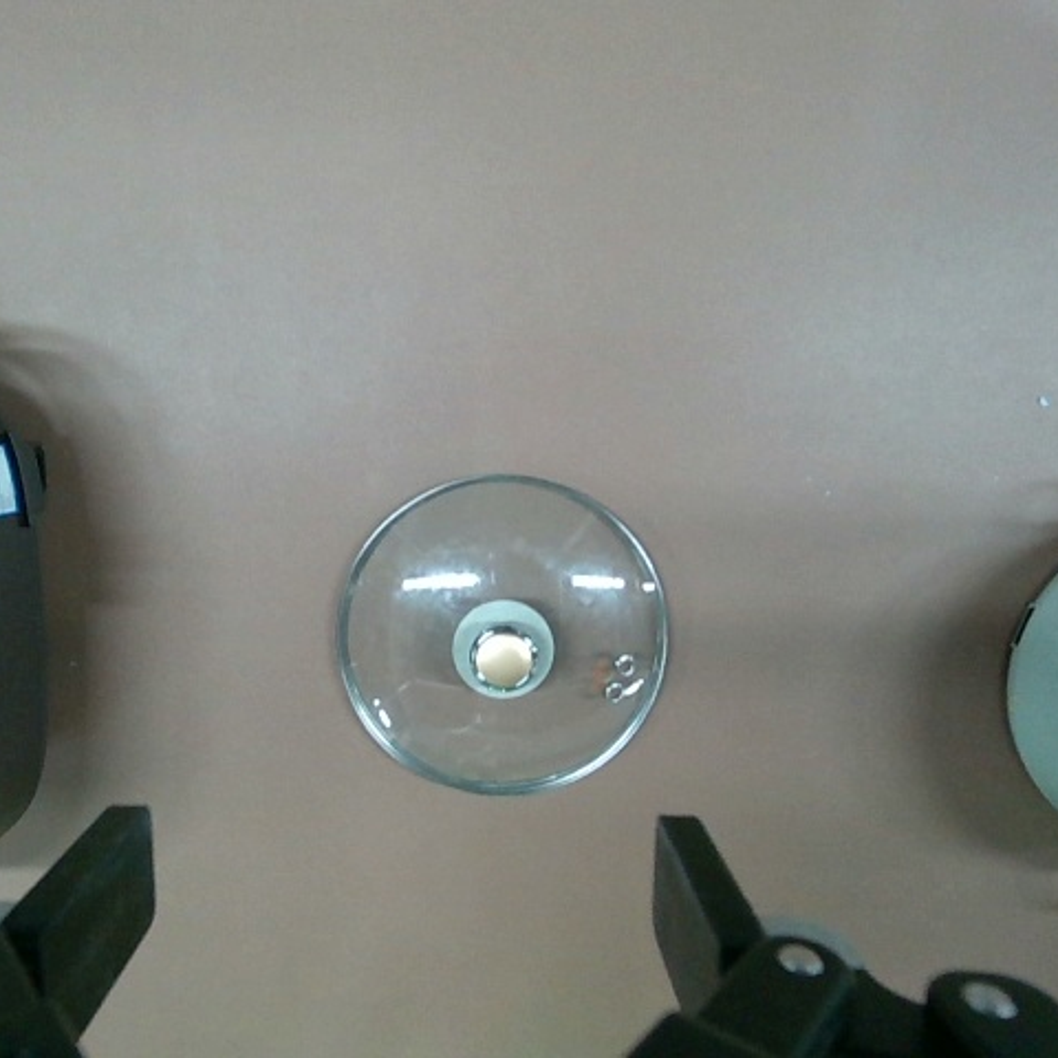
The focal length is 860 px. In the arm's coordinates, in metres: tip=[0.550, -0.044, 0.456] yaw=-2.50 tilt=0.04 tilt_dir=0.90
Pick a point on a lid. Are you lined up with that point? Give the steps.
Lid: at (501, 638)
Spot straight below the gripper: (469, 561)
Gap right in the image ≈ 0.022 m
Gap up in the image ≈ -0.045 m
Image right, in the arm's axes = (cos(yaw), sin(yaw)) = (cos(-2.50), sin(-2.50)) = (-0.801, -0.598)
Image up, in the arm's axes = (-sin(yaw), cos(yaw)) = (0.598, -0.801)
Move = gap right × image right + gap up × image up = 0.022 × (-0.801, -0.598) + (-0.045) × (0.598, -0.801) = (-0.045, 0.023) m
New position = tip + move = (0.550, -0.044) + (-0.045, 0.023) = (0.505, -0.021) m
Distance to move = √((-0.045)² + 0.023²) = 0.051 m
Lined up (within 0.02 m)? 0.051 ≥ 0.02, so no
